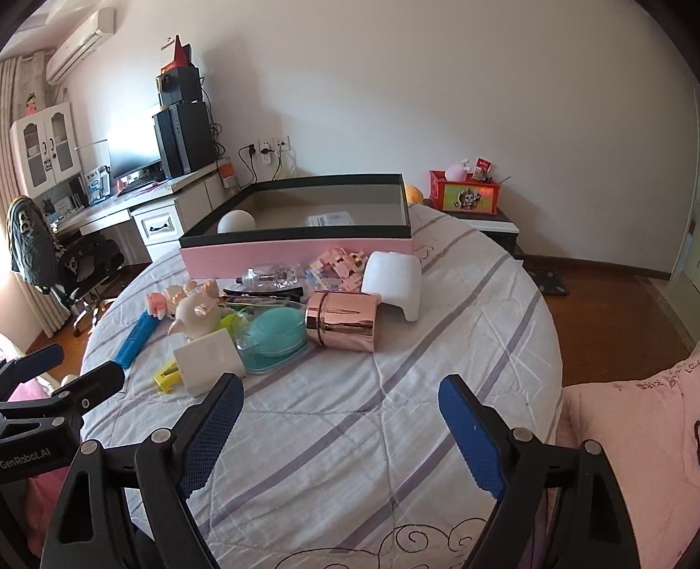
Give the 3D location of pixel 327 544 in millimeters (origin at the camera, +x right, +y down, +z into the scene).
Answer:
(-10, 133, 99)

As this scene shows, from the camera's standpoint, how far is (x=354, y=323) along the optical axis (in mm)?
202

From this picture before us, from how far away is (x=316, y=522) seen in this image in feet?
0.360

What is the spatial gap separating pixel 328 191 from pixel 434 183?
0.993 m

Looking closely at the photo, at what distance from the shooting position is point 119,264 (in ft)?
4.569

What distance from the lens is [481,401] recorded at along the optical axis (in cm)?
16.7

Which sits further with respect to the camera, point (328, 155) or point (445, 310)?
point (328, 155)

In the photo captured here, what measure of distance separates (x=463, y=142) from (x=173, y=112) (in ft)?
4.710

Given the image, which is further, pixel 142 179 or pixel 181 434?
pixel 142 179

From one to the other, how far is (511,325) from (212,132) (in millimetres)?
1673

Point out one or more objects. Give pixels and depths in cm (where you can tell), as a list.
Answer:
- flat packet [329, 219]
- white block [395, 283]: 22.9 cm
- rose-gold cylinder [345, 322]: 20.3 cm

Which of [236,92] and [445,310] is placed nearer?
[445,310]

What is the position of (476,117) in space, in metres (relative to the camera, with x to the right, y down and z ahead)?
(0.659, -0.877, 1.177)

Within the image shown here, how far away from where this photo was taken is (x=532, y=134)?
1.166m

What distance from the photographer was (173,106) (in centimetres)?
92.3

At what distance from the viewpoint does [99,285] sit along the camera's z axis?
135.7 cm

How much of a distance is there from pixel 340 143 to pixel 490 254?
124.2cm

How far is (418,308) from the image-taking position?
0.827 ft
